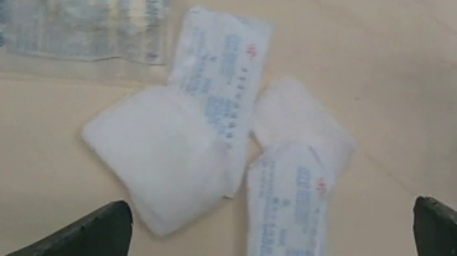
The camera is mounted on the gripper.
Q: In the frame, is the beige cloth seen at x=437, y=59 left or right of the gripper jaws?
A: right
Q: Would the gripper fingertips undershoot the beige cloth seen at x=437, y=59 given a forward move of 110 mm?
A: Yes.
